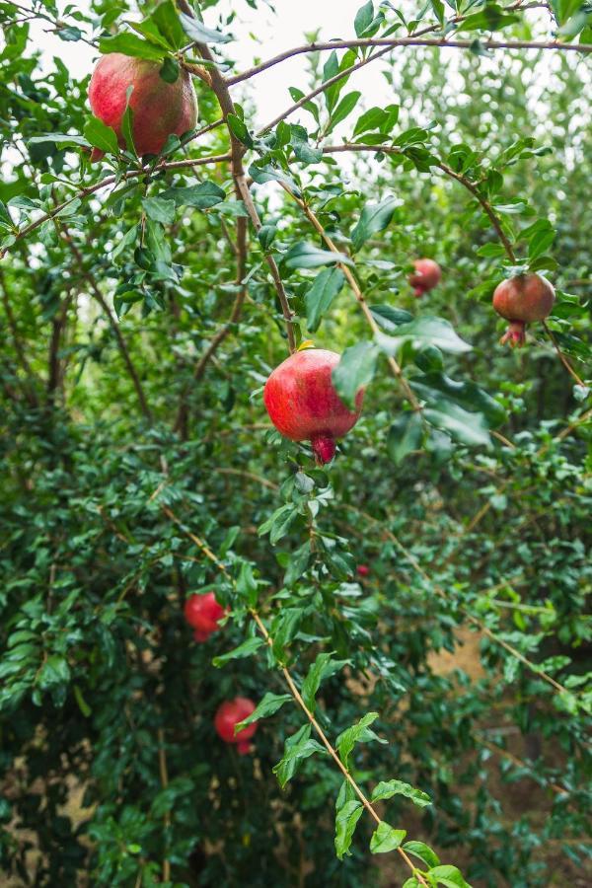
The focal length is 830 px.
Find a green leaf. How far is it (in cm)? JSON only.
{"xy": [424, 336], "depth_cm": 54.8}
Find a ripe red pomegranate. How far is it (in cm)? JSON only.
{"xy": [310, 402], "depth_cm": 69.1}
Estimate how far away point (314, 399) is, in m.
0.69
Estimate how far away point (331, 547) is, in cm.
95.7
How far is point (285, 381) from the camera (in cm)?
70.8
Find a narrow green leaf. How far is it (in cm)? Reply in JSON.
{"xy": [354, 371], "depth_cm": 53.3}
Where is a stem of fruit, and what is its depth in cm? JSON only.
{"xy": [244, 186], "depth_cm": 74.3}
